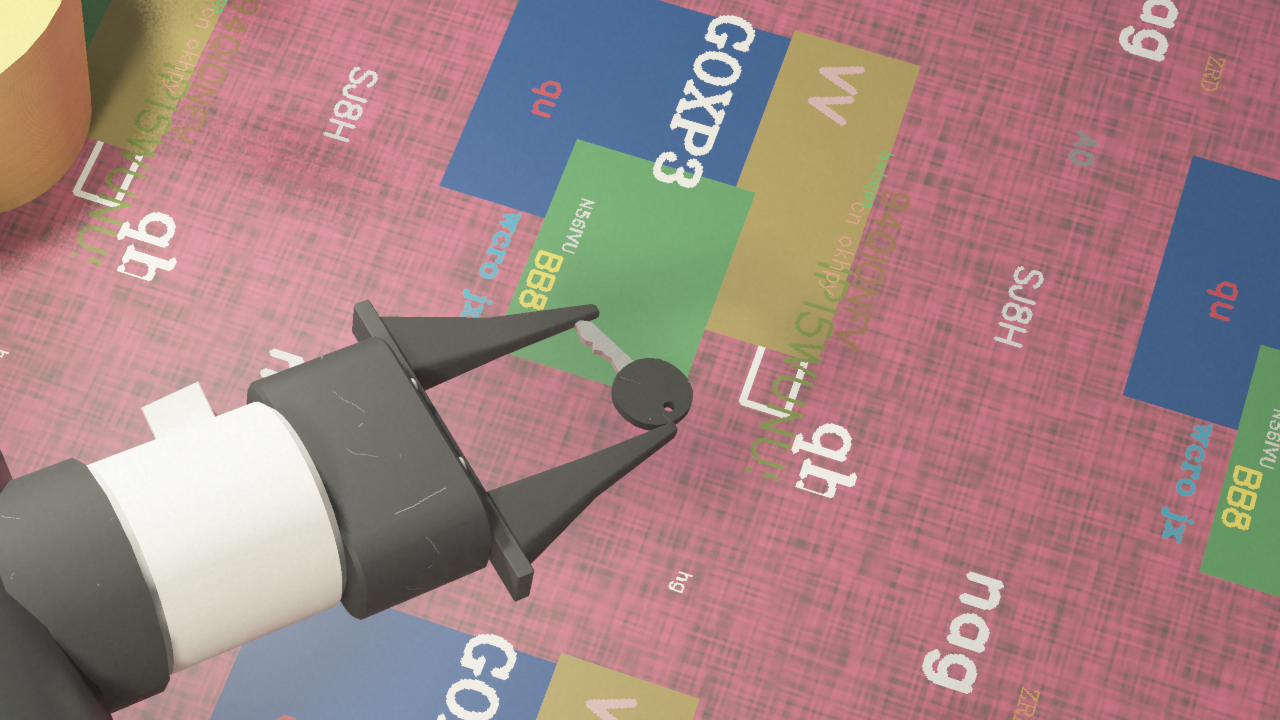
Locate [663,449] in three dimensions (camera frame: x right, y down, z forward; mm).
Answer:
(10, 38, 1026)

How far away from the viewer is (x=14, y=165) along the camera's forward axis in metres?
1.036

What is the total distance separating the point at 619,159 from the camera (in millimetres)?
1082

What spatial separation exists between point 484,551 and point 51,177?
38.3 centimetres

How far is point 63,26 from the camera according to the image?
985mm

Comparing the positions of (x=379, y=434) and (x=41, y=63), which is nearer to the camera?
(x=379, y=434)

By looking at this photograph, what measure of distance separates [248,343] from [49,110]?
0.420 feet

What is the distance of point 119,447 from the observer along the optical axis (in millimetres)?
1030

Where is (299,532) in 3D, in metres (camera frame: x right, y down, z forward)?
(-0.105, 0.053, 0.753)

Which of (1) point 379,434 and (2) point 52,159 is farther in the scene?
(2) point 52,159

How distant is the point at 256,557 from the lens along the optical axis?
0.748m

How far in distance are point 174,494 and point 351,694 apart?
26.0cm

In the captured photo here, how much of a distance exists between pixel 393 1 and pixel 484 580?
0.282 meters

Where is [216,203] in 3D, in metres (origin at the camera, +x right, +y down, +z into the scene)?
(-0.186, -0.069, 1.076)

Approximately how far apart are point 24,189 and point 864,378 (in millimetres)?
373

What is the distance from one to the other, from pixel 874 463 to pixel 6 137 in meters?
0.384

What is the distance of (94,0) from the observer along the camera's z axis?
1.120 metres

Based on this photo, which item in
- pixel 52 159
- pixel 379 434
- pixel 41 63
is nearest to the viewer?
pixel 379 434

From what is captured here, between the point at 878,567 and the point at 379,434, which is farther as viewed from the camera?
the point at 878,567

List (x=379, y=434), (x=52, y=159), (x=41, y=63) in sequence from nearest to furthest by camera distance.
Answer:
(x=379, y=434), (x=41, y=63), (x=52, y=159)

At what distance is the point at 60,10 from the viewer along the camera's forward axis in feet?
3.189

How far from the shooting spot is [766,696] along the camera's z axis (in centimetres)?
98.2

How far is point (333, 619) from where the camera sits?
99.8 cm
